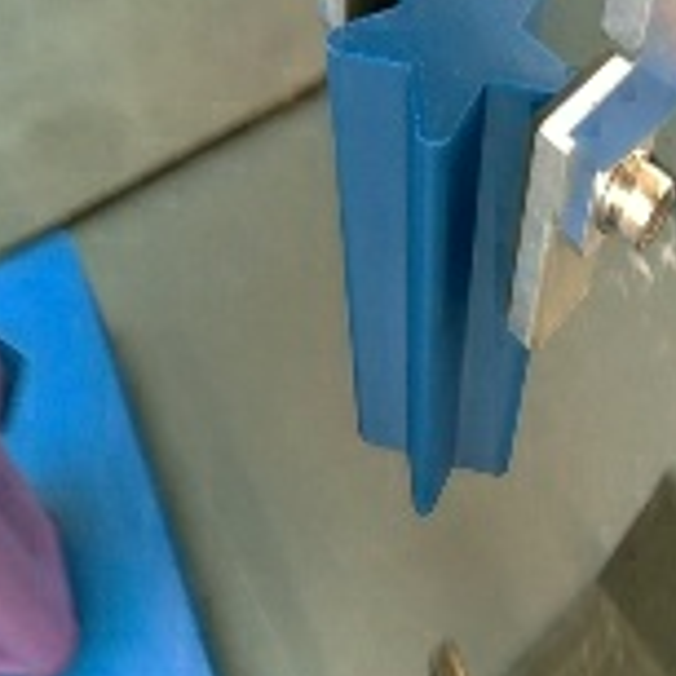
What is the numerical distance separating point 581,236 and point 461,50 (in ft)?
0.12

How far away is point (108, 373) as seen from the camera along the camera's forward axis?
24.4cm

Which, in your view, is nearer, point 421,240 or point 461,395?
point 421,240

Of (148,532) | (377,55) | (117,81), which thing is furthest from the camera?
(117,81)

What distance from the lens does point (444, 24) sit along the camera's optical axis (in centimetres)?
13.0

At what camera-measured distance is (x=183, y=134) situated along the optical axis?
36.4 centimetres

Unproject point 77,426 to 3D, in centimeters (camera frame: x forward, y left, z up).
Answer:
(23.5, 8.4, -2.2)

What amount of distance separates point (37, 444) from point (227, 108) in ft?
0.61

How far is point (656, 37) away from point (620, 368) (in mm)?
210

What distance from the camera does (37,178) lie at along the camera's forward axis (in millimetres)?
341

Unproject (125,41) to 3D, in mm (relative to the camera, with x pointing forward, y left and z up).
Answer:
(351, 103, 109)

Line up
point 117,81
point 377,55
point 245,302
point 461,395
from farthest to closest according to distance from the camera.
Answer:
point 117,81 > point 245,302 > point 461,395 > point 377,55

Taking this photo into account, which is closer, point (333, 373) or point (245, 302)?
point (333, 373)

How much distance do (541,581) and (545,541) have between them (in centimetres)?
1.2

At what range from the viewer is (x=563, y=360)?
0.29m

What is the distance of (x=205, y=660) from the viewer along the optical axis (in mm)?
193

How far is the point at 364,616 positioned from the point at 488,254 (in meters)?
0.14

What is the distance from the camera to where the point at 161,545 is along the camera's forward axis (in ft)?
0.69

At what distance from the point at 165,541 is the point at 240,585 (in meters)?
0.05

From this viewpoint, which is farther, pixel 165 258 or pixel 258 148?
pixel 258 148

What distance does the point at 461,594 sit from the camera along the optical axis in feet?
0.81

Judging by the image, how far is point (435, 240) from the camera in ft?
0.42

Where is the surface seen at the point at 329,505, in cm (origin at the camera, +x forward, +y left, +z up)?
(26.8, 0.3, -4.9)
